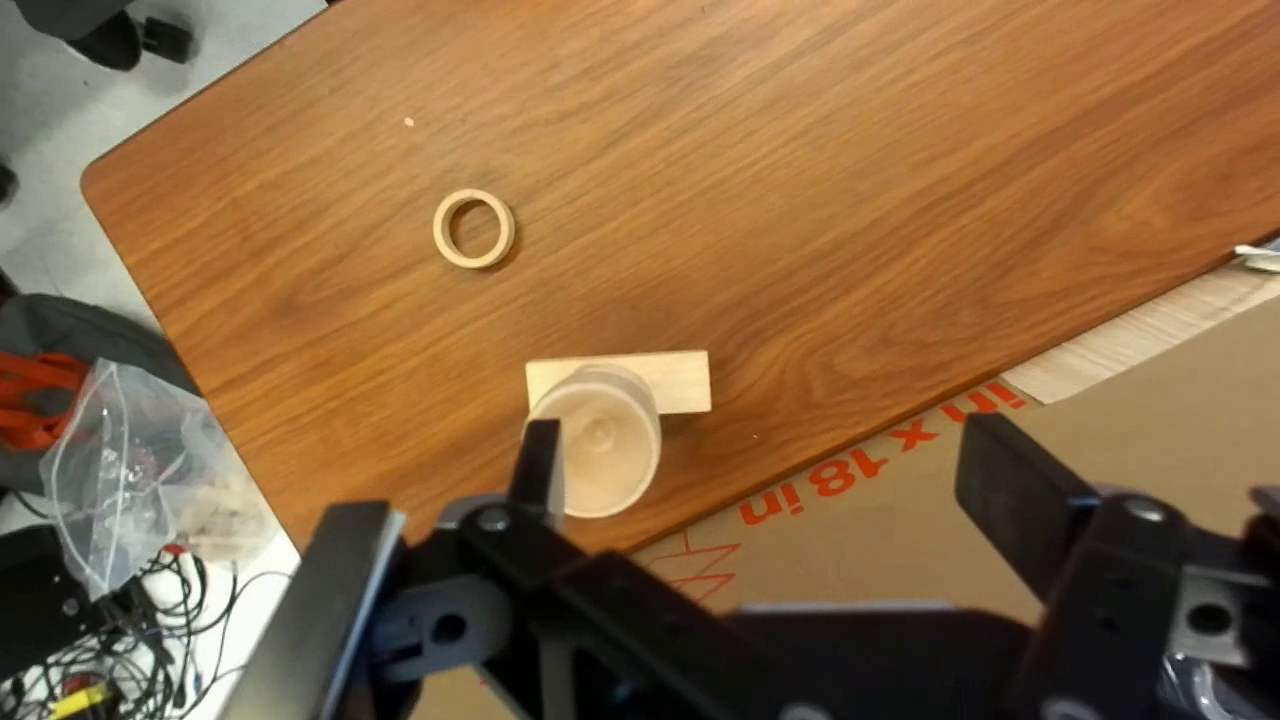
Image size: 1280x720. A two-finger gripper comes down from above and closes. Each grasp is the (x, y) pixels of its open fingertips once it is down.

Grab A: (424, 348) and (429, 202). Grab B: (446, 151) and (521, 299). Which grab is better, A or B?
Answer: B

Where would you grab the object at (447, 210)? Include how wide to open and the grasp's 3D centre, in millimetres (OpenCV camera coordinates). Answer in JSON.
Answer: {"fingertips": [[472, 290], [484, 172]], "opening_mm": 62, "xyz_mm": [-85, -68, 389]}

